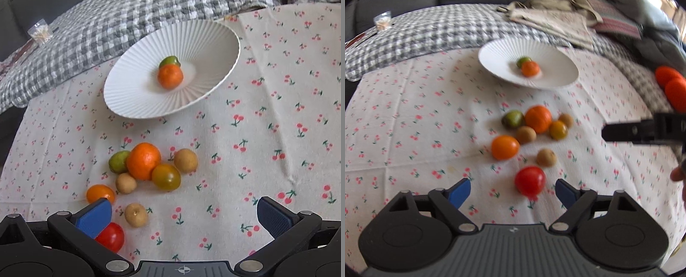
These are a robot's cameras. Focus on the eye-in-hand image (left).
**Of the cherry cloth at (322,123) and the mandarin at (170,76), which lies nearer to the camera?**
cherry cloth

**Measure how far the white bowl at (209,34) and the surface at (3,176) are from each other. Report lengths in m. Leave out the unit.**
0.547

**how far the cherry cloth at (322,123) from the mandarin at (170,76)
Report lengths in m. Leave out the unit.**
0.209

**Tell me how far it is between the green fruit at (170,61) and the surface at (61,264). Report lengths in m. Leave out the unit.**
0.324

